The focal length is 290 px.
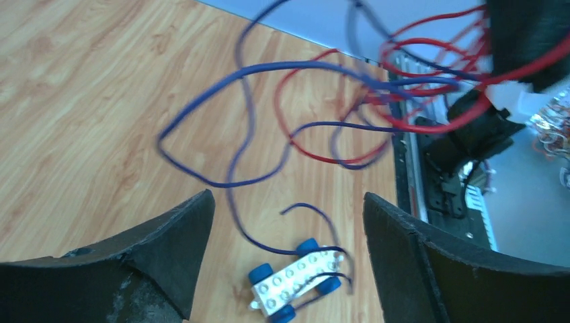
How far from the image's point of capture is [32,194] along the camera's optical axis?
1.002 ft

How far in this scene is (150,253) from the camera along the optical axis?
0.271 ft

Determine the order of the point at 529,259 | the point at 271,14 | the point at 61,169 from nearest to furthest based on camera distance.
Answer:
1. the point at 61,169
2. the point at 529,259
3. the point at 271,14

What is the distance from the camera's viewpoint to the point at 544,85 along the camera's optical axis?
0.08m

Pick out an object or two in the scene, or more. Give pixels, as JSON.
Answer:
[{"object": "strands", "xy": [336, 108]}]

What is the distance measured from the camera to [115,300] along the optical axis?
0.216 feet

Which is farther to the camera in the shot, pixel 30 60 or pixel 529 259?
pixel 529 259

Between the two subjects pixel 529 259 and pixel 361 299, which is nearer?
pixel 361 299

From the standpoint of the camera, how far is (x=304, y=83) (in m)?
0.53

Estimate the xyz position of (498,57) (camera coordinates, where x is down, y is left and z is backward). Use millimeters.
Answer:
(-32, -63, -86)

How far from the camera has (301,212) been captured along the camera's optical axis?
0.39 meters

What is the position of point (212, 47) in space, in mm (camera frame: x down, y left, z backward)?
(-207, 139, -513)

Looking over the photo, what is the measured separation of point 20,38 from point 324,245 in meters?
0.51

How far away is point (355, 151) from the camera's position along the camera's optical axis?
47.6cm

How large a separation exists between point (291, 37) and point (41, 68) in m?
0.42

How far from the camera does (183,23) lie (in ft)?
1.72

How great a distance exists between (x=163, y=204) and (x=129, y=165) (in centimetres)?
6.7

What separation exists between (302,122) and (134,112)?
0.25 meters
